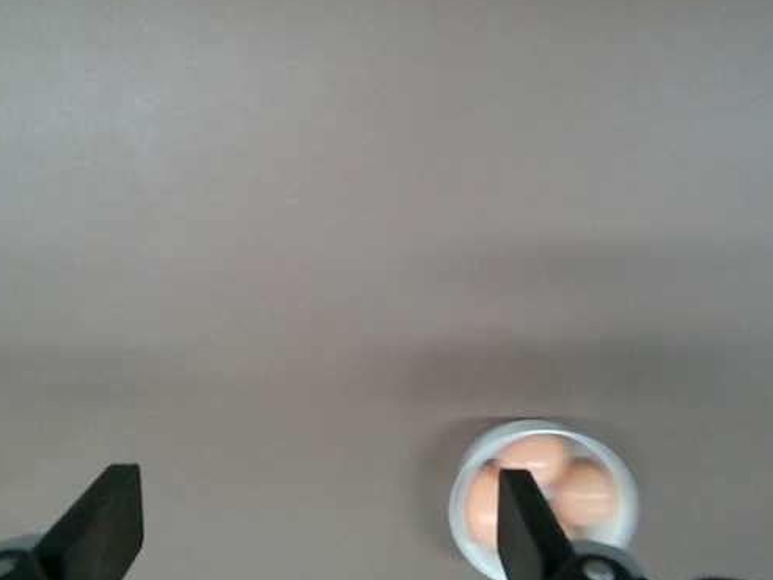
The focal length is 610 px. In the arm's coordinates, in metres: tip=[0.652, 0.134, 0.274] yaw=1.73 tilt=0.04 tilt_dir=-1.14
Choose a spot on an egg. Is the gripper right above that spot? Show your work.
Egg: pixel (541, 453)
Going straight down, the gripper lands at: (362, 295)
Error right in the picture ~ 0.119 m
Error up in the picture ~ -0.100 m
Picture right, in the arm's axes = (cos(yaw), sin(yaw)) = (cos(1.73), sin(1.73)) = (-0.159, 0.987)
Picture up, in the arm's axes = (-sin(yaw), cos(yaw)) = (-0.987, -0.159)
Move = error right * picture right + error up * picture up = 0.119 * (-0.159, 0.987) + (-0.100) * (-0.987, -0.159) = (0.080, 0.133) m
New position = tip + move = (0.652, 0.134) + (0.080, 0.133) = (0.732, 0.267) m
Length of the move = sqrt(0.080**2 + 0.133**2) = 0.155 m
Lined up (within 0.02 m)? 0.155 >= 0.02, so no
